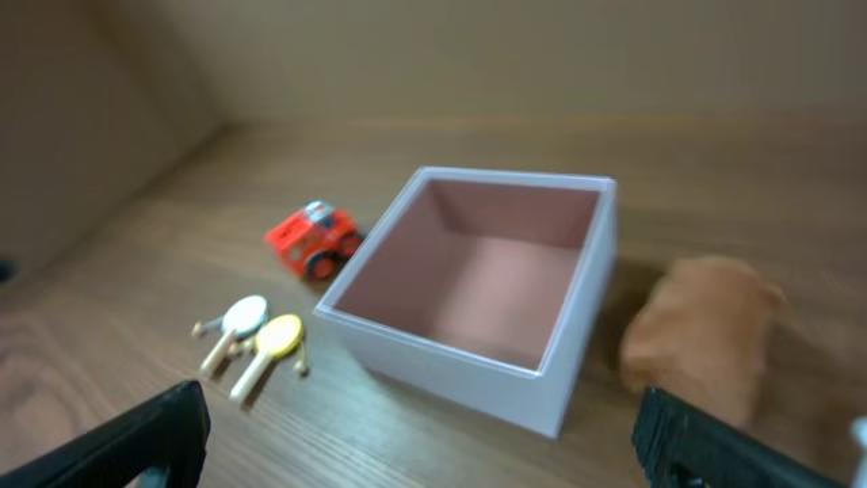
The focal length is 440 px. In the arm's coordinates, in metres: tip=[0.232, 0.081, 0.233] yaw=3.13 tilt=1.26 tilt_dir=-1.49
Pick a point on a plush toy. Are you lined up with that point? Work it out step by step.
Plush toy: pixel (699, 327)
Where the gripper would land, going straight down: below the image
Error right in the image ≈ 0.123 m
Error up in the image ≈ 0.113 m
Image right, in the arm's axes = (cos(yaw), sin(yaw)) = (cos(3.13), sin(3.13)) = (-1.000, 0.012)
Image up, in the arm's axes = (-sin(yaw), cos(yaw)) = (-0.012, -1.000)
Move = error right × image right + error up × image up = 0.123 × (-1.000, 0.012) + 0.113 × (-0.012, -1.000) = (-0.124, -0.112) m
New position = tip + move = (0.232, 0.081) + (-0.124, -0.112) = (0.108, -0.031) m
Length of the move = √((-0.124)² + (-0.112)²) = 0.167 m
Lined up (within 0.02 m)? 0.167 ≥ 0.02, so no
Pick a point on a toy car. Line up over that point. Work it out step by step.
Toy car: pixel (314, 239)
Where the gripper would land, going straight down: below the image
Error right in the image ≈ -0.194 m
Error up in the image ≈ 0.321 m
Image right, in the arm's axes = (cos(yaw), sin(yaw)) = (cos(3.13), sin(3.13)) = (-1.000, 0.012)
Image up, in the arm's axes = (-sin(yaw), cos(yaw)) = (-0.012, -1.000)
Move = error right × image right + error up × image up = -0.194 × (-1.000, 0.012) + 0.321 × (-0.012, -1.000) = (0.190, -0.323) m
New position = tip + move = (0.232, 0.081) + (0.190, -0.323) = (0.422, -0.242) m
Length of the move = √(0.190² + (-0.323)²) = 0.375 m
Lined up before the move (within 0.02 m)? 0.375 ≥ 0.02, so no
